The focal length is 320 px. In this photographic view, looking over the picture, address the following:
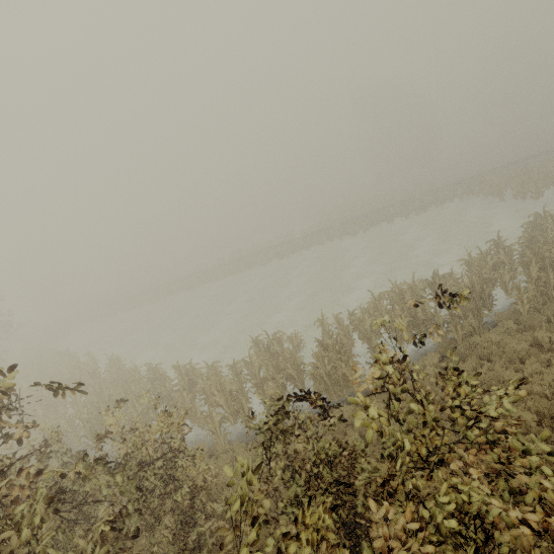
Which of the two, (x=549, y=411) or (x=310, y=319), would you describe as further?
(x=310, y=319)

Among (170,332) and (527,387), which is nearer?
(527,387)

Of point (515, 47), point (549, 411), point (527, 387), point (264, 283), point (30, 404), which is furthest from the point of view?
point (515, 47)

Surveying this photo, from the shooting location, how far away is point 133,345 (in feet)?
92.2

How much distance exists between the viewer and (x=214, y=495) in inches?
349

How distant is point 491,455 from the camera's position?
3094mm

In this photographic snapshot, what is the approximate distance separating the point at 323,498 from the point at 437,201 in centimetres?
3462

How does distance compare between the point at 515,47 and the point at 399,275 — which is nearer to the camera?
the point at 399,275

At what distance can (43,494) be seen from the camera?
3.31 meters

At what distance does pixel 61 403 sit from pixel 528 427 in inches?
839

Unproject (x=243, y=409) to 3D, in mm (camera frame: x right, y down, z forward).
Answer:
(-1153, 4596, 11252)

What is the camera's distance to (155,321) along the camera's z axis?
109 ft

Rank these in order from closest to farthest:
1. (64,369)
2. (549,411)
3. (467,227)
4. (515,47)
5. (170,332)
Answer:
(549,411), (64,369), (467,227), (170,332), (515,47)

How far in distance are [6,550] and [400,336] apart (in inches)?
475

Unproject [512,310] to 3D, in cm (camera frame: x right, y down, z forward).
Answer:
(808, 114, 1098)

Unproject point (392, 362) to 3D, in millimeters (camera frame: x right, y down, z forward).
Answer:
(1473, 1084, 4110)

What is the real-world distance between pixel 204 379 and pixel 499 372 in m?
10.2

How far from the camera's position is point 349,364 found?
10.7m

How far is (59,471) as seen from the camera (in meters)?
4.39
